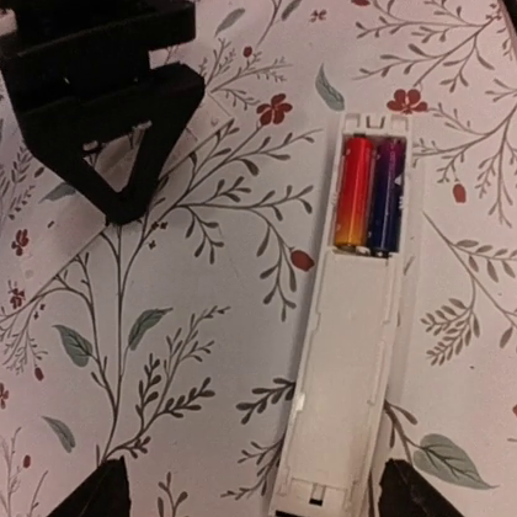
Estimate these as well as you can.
Query: The red-orange battery at (357, 171) on the left side of the tool?
Result: no
Query: Approach-axis distance from fingertips to the red-orange battery at (357, 171), please. (in centimeters) Number only.
Result: 8.5
Query: Which one, up or down in the camera frame, makes the tool point straight at the red-orange battery at (357, 171)?
Result: up
